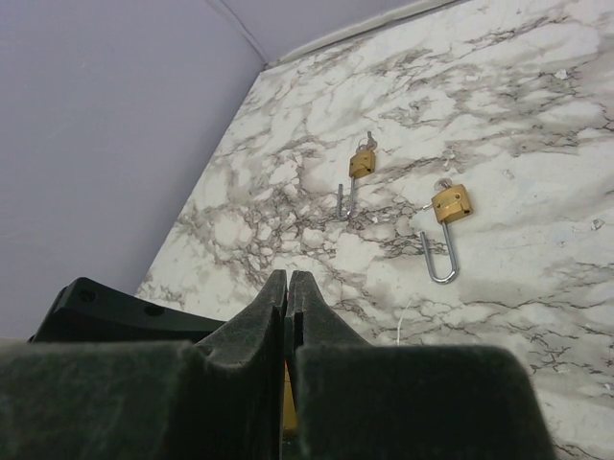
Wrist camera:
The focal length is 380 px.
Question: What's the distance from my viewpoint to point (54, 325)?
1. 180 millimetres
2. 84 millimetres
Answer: 1

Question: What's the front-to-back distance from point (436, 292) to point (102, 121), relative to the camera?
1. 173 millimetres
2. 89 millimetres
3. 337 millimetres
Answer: 3

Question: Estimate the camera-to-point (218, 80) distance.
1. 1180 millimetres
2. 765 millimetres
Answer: 2

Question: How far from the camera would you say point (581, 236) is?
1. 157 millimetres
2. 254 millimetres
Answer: 2

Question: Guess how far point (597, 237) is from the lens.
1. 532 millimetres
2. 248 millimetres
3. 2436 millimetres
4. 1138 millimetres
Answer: 2

